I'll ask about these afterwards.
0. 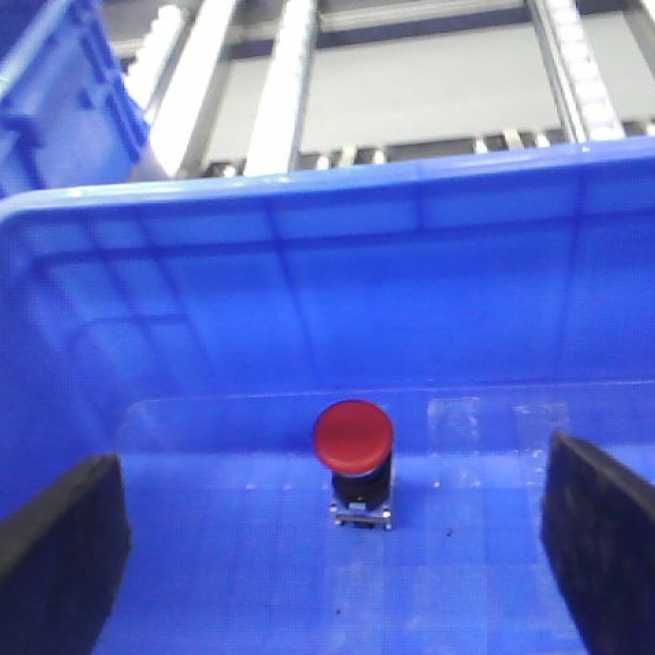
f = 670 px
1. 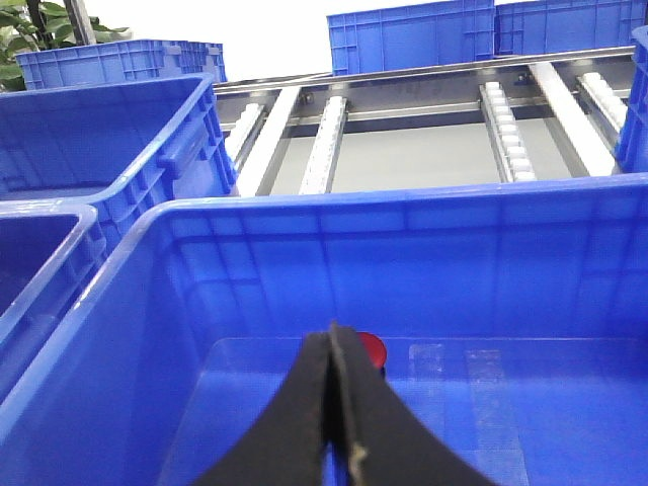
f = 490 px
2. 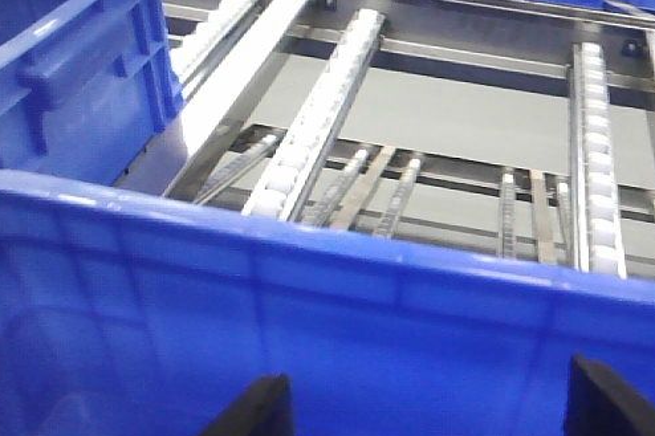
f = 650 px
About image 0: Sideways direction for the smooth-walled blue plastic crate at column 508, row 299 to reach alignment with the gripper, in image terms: left.
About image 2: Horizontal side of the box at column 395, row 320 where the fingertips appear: right
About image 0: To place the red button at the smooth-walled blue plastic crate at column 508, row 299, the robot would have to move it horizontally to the right in the image.
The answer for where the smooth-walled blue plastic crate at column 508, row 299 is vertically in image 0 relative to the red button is up.
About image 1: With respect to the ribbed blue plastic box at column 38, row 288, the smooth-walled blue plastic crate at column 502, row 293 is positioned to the right in the frame.
